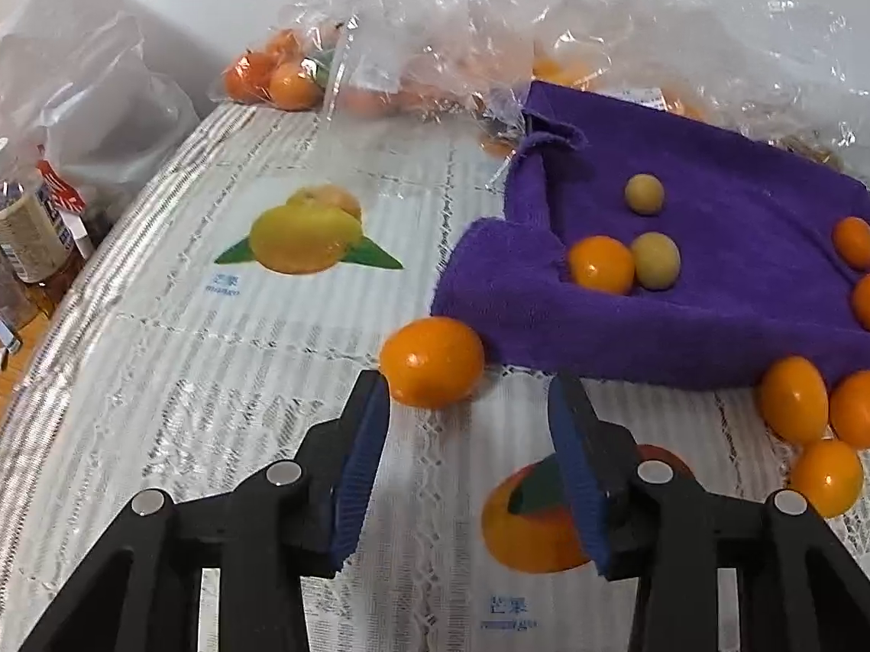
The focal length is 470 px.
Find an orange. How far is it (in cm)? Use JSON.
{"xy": [431, 363], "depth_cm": 15.0}
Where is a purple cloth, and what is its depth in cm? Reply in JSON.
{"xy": [749, 211], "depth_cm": 29.6}
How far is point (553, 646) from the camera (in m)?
0.105
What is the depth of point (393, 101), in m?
0.298
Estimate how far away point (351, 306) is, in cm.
19.3
